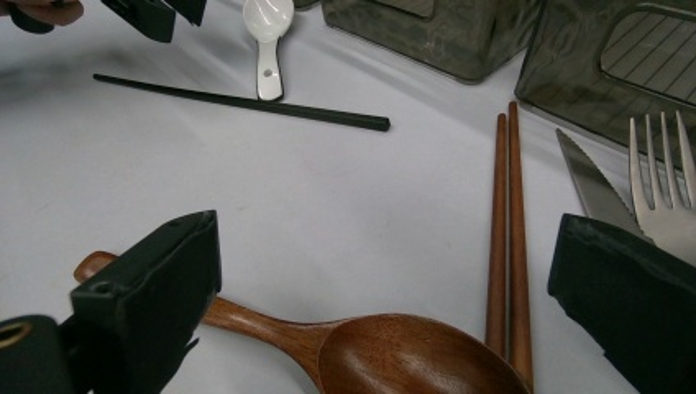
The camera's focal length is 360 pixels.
If I'm looking through this camera, how far away is pixel [527, 51]? (Unit: cm)
18.2
Is distance camera to the wooden spoon located at [393, 352] smaller than 20cm? Answer yes or no.
Yes.
Tell me the distance from the viewpoint to pixel [452, 30]. (Unit: cm)
20.5
Which is the far one, pixel [542, 69] or pixel [324, 357]?
pixel [542, 69]
Please report the distance between the lens and pixel [92, 192]. (Unit: cm)
19.7
